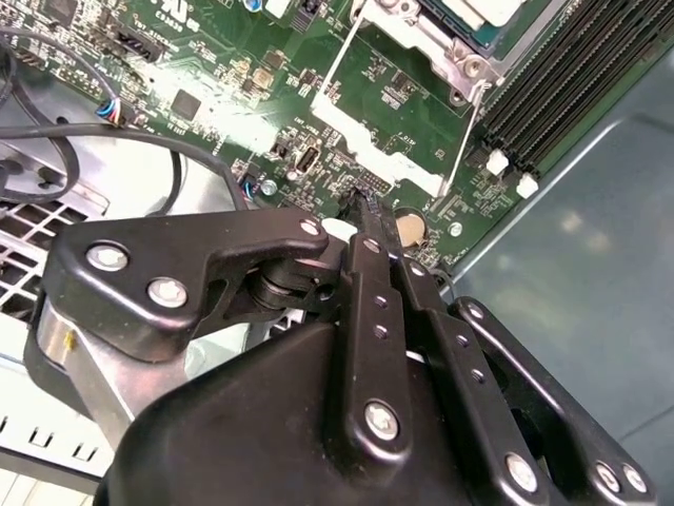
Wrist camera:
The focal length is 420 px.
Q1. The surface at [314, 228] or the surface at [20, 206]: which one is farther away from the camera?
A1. The surface at [20, 206]

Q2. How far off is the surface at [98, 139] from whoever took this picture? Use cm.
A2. 21.1 cm

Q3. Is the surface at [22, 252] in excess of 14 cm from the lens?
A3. Yep

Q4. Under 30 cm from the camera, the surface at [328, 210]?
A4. Yep

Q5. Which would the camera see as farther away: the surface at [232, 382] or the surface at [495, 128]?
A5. The surface at [495, 128]

